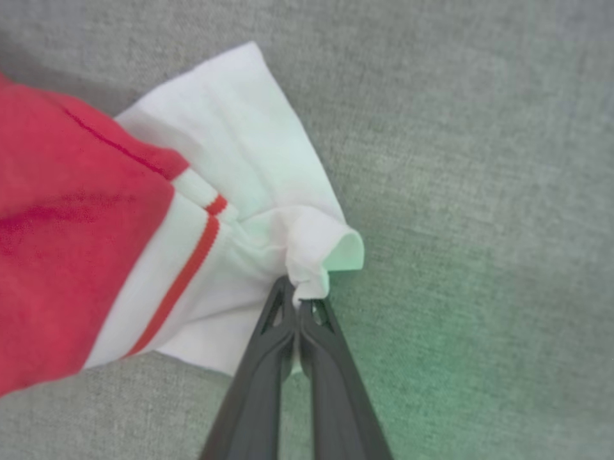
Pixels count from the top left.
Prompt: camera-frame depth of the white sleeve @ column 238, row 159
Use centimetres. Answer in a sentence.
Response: From the lens, the white sleeve @ column 238, row 159 is about 9.7 centimetres away.

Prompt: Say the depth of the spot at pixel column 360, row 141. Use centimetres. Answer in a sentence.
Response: The spot at pixel column 360, row 141 is at a depth of 9.8 centimetres.

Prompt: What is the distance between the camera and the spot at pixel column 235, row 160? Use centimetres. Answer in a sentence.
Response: The camera is separated from the spot at pixel column 235, row 160 by 9.7 centimetres.

